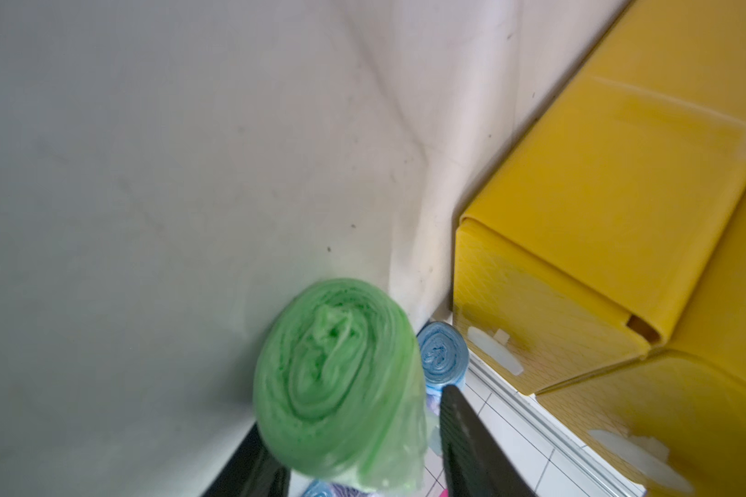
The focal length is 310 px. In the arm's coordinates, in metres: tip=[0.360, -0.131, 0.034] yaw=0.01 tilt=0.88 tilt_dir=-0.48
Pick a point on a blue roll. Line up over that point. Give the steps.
Blue roll: pixel (443, 351)
Where the gripper would land: (358, 397)
Error right in the image ≈ 0.069 m
Error up in the image ≈ -0.089 m (measured parallel to the ground, though from here the point appears above the landing spot)
Image right, in the arm's axes = (cos(yaw), sin(yaw)) = (cos(0.01), sin(0.01)) = (1.000, 0.010)
Image up, in the arm's axes = (-sin(yaw), cos(yaw)) = (-0.010, 1.000)
Move = error right · image right + error up · image up = 0.069 · (1.000, 0.010) + (-0.089) · (-0.010, 1.000) = (0.070, -0.088) m
Target = tip + move = (0.360, -0.131) + (0.070, -0.088) = (0.430, -0.219) m
Distance to move = √(0.070² + (-0.088)²) = 0.112 m
Lined up before moving (within 0.02 m)? 0.112 ≥ 0.02, so no
